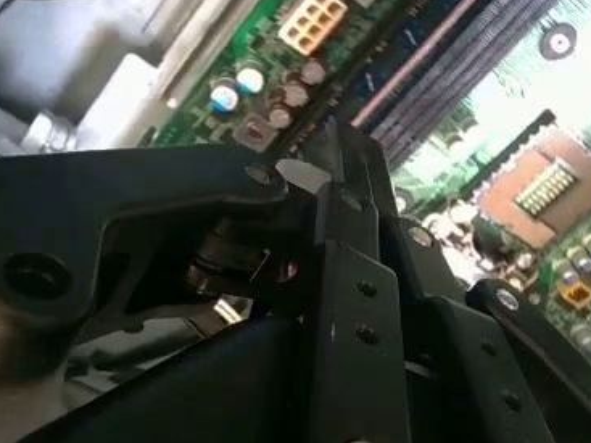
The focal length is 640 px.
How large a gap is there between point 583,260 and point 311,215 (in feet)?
0.521

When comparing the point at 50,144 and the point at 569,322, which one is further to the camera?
the point at 569,322

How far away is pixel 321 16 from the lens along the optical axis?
6.92 inches

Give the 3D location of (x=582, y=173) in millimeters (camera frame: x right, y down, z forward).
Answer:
(100, -17, 217)

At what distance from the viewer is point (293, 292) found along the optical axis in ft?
0.336

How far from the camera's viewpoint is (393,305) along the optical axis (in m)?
0.092

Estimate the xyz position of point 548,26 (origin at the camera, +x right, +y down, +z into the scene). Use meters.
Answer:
(0.077, -0.060, 0.187)

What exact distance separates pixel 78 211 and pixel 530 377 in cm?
7.4

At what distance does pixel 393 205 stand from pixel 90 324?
6.7 cm

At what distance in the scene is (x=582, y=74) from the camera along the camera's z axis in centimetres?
19.7

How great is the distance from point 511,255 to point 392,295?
15.7 cm

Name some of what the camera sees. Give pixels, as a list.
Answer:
- ram (462, 15)

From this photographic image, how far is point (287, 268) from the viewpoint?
0.361 ft

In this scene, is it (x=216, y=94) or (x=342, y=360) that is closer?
(x=342, y=360)

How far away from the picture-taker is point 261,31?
18.6 cm

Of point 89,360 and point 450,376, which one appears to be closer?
point 450,376

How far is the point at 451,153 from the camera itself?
21.2 centimetres

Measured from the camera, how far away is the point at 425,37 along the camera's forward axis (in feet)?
0.517
